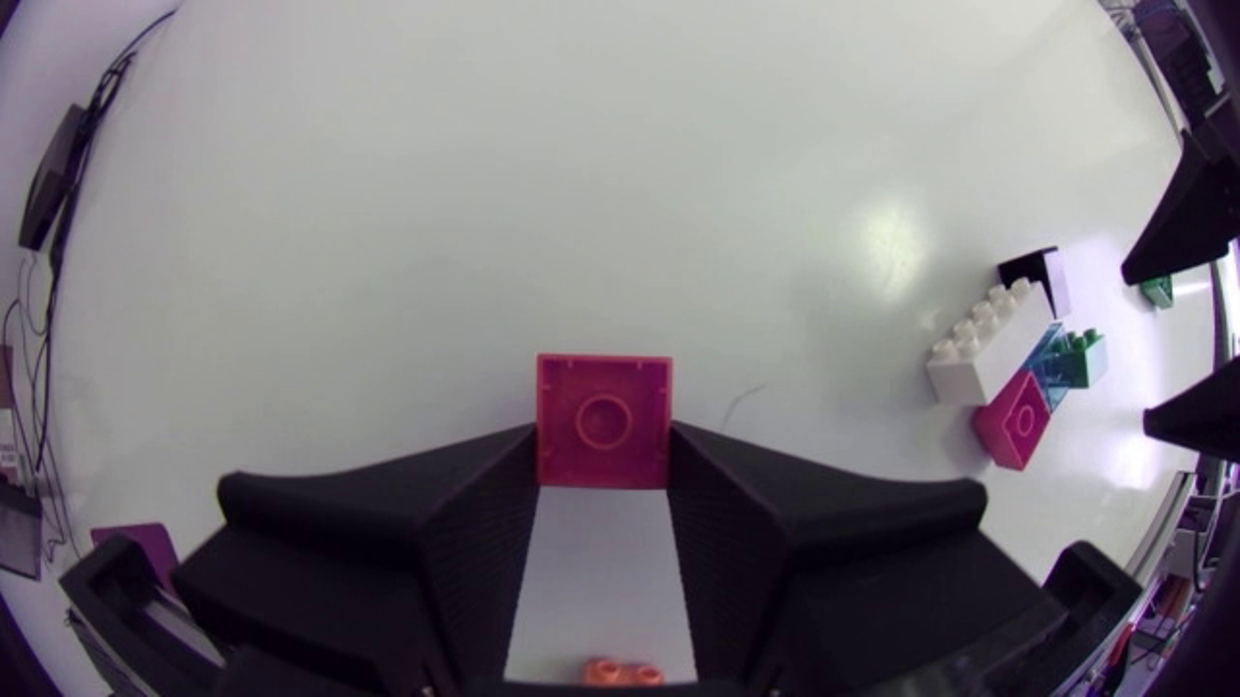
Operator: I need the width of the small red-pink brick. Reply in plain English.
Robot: A gripper closing on the small red-pink brick needs an opening of about 1.2 inches.
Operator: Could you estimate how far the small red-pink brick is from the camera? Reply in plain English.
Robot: The scene depth at the small red-pink brick is 3.9 inches.
